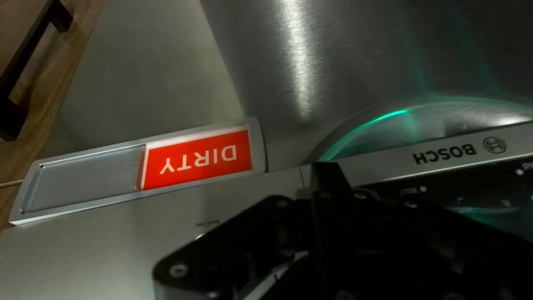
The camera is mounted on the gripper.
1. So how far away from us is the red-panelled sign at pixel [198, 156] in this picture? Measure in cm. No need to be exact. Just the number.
21
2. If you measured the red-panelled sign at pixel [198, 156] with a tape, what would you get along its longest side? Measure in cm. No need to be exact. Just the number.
8
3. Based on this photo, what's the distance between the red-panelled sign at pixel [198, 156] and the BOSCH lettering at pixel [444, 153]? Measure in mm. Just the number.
155
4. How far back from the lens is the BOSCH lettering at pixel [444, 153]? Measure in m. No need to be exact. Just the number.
0.18
